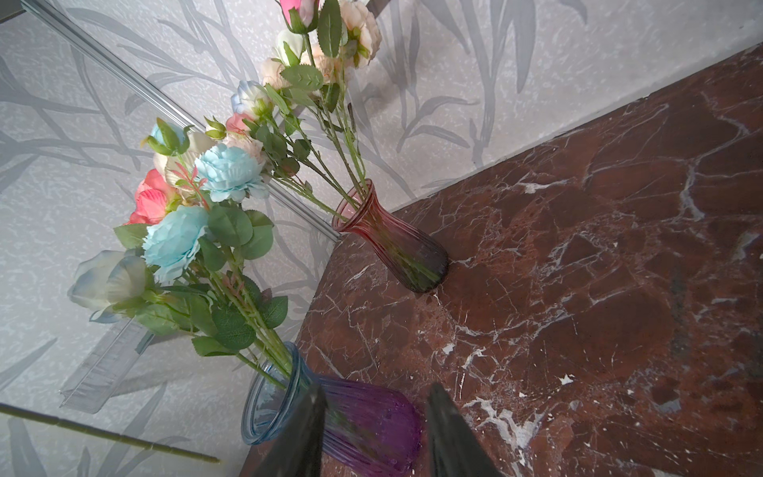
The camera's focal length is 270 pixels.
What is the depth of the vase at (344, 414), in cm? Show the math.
True span ≈ 23.9 cm
Edges: (250, 388), (420, 435)
Span in pixels = √((420 - 250)² + (435 - 388)²) = 176 px
Distance from the camera = focal length × true span / span in pixels = 270 × 23.9 / 176 = 36.7 cm
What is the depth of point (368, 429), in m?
0.340
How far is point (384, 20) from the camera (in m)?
0.474
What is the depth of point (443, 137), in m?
0.611
